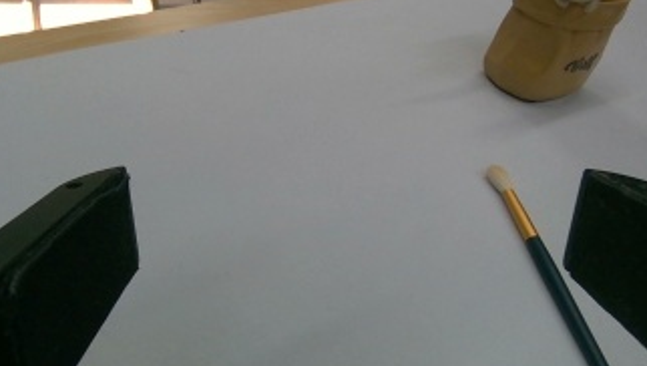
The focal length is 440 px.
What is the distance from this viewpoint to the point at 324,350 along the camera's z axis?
0.193 meters

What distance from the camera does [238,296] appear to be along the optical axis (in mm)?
208

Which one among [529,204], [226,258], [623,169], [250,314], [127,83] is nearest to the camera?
[250,314]

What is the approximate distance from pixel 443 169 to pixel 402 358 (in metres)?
0.129

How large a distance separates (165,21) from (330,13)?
17.1cm

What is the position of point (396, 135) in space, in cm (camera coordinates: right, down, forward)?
(5.0, -3.3, 30.3)

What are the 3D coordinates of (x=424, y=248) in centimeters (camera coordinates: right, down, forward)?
(5.4, 3.5, 23.6)

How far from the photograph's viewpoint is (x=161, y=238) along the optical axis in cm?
22.8

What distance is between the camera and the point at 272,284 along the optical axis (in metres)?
0.214

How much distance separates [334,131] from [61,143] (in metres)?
0.180

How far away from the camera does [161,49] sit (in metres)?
0.363

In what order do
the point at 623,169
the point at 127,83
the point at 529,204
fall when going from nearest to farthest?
the point at 529,204 → the point at 623,169 → the point at 127,83

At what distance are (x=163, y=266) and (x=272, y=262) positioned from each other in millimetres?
54

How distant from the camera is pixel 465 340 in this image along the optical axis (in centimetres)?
20.1

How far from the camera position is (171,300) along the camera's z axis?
0.668 ft

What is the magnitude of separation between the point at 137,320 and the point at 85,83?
0.696 ft

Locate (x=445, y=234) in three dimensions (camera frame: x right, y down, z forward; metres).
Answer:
(0.067, 0.028, 0.244)

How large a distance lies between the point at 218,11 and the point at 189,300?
0.361 m

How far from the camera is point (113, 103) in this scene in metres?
0.307

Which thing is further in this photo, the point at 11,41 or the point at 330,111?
the point at 11,41

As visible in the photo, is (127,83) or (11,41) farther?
(11,41)

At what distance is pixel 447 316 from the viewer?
0.209m

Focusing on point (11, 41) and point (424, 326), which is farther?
point (11, 41)
